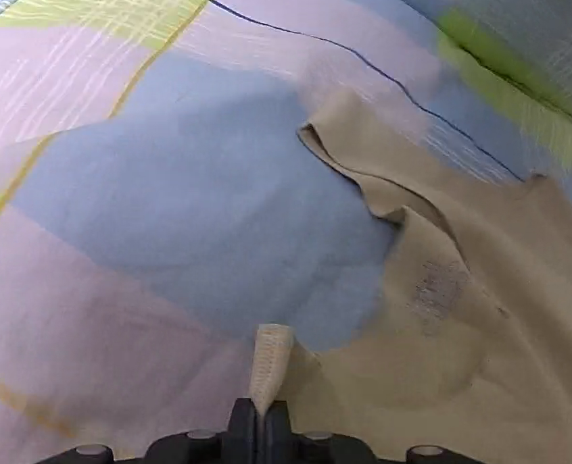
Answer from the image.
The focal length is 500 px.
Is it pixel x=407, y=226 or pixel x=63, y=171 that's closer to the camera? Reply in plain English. That's pixel x=63, y=171.
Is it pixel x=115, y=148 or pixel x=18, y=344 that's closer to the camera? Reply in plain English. That's pixel x=18, y=344.
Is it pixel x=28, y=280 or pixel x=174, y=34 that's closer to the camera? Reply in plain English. That's pixel x=28, y=280.
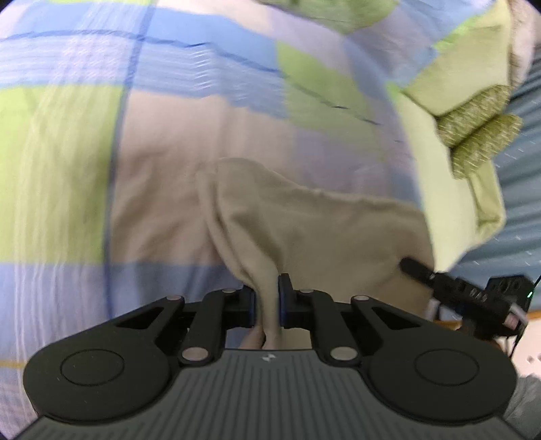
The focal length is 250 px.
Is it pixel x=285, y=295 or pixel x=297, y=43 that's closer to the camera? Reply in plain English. That's pixel x=285, y=295.
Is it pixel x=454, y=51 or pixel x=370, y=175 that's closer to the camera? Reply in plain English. That's pixel x=370, y=175.
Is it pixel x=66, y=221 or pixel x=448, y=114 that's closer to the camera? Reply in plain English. That's pixel x=66, y=221.
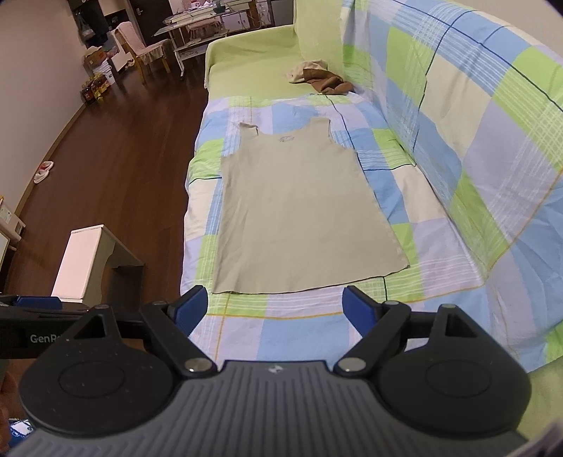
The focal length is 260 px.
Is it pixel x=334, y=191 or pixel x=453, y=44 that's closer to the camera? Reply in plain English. That's pixel x=453, y=44.
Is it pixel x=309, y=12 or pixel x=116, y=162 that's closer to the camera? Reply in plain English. That's pixel x=309, y=12.
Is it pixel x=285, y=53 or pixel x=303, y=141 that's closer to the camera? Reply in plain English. That's pixel x=303, y=141.
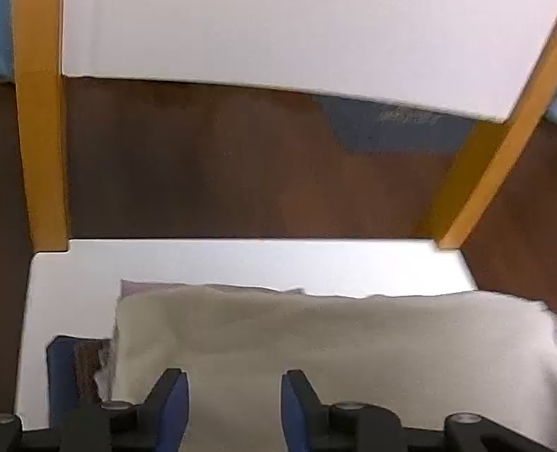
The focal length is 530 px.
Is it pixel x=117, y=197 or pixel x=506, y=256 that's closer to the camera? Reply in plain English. That's pixel x=117, y=197.
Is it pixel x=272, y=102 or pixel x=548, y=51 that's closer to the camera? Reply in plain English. That's pixel x=548, y=51.
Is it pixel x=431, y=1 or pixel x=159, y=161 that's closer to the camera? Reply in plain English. That's pixel x=431, y=1.
